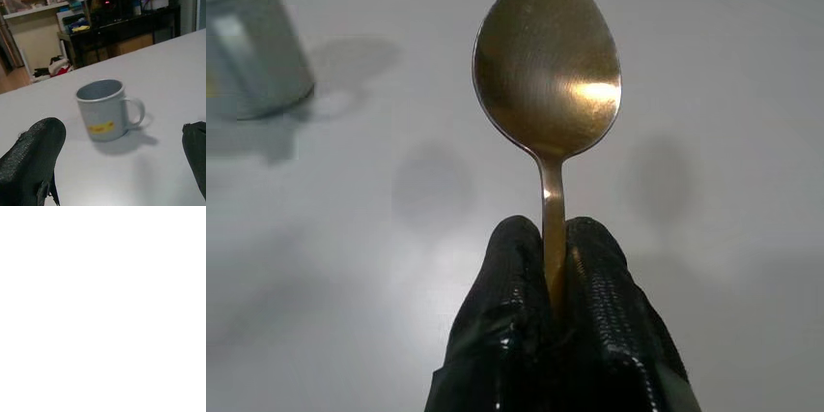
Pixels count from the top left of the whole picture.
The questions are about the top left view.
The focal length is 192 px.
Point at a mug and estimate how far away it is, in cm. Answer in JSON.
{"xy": [103, 108], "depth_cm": 28.5}
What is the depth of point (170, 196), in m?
0.22
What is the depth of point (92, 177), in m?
0.27
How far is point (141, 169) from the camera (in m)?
0.26
